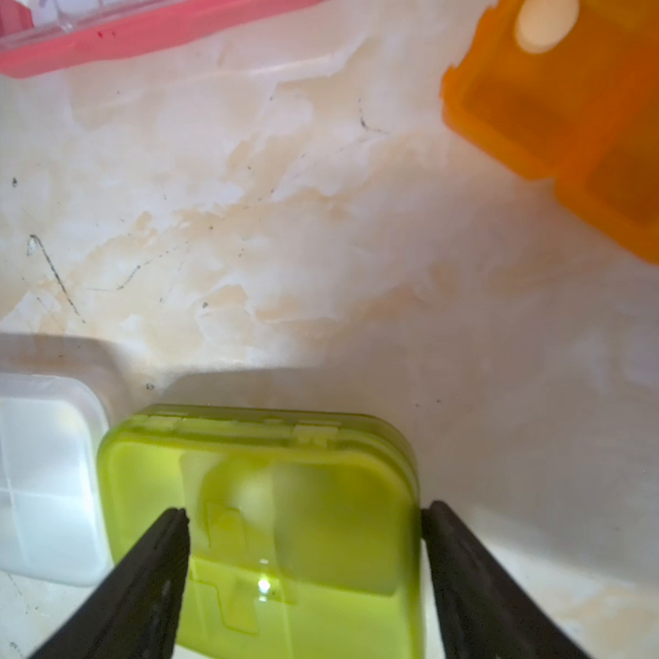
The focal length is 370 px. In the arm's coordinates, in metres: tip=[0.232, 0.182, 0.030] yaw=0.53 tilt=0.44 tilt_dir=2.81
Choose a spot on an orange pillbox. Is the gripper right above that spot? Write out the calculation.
Orange pillbox: pixel (646, 144)
Going straight down, the gripper lands at: (312, 523)
Offset right in the image ≈ 0.068 m
Offset up in the image ≈ 0.086 m
Image right, in the arm's axes = (cos(yaw), sin(yaw)) = (cos(0.53), sin(0.53)) = (0.863, 0.506)
Image up, in the arm's axes = (-sin(yaw), cos(yaw)) = (-0.506, 0.863)
Move = offset right × image right + offset up × image up = 0.068 × (0.863, 0.506) + 0.086 × (-0.506, 0.863) = (0.015, 0.109) m
New position = tip + move = (0.232, 0.182) + (0.015, 0.109) = (0.247, 0.291) m
Distance to move = √(0.015² + 0.109²) = 0.110 m
Lined up (within 0.02 m)? 0.110 ≥ 0.02, so no
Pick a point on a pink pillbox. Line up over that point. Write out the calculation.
Pink pillbox: pixel (132, 28)
Going straight down, the gripper lands at: (312, 523)
Offset right in the image ≈ -0.052 m
Offset up in the image ≈ 0.122 m
Image right, in the arm's axes = (cos(yaw), sin(yaw)) = (cos(0.53), sin(0.53)) = (0.863, 0.506)
Image up, in the arm's axes = (-sin(yaw), cos(yaw)) = (-0.506, 0.863)
Move = offset right × image right + offset up × image up = -0.052 × (0.863, 0.506) + 0.122 × (-0.506, 0.863) = (-0.107, 0.079) m
New position = tip + move = (0.232, 0.182) + (-0.107, 0.079) = (0.125, 0.261) m
Distance to move = √((-0.107)² + 0.079²) = 0.133 m
Lined up already (within 0.02 m)? 0.133 ≥ 0.02, so no
